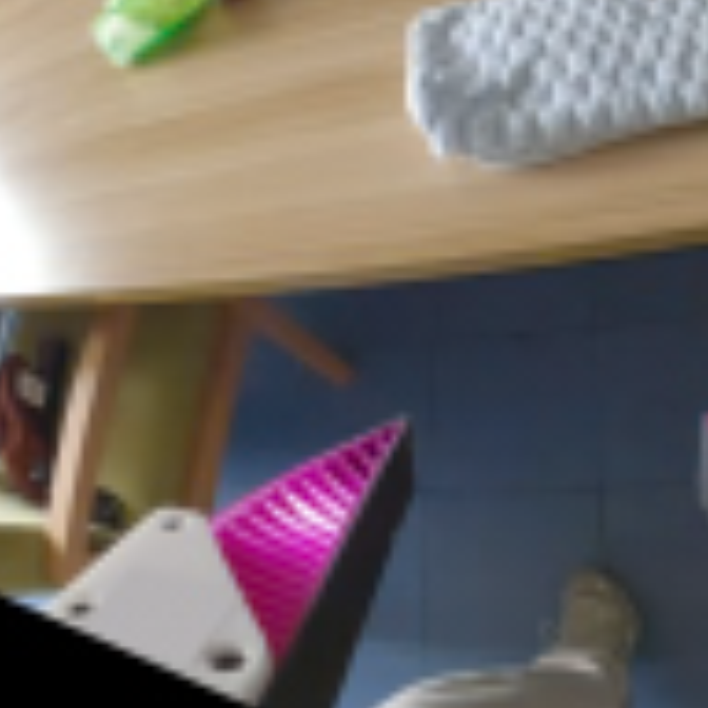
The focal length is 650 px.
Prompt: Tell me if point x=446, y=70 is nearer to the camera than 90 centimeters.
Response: yes

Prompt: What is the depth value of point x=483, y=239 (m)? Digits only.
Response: 0.441

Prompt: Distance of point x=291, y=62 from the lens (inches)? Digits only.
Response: 24.5

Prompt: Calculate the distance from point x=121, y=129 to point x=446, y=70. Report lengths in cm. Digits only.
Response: 43.2

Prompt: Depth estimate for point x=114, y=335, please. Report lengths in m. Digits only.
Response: 0.743

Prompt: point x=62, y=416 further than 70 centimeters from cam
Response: yes

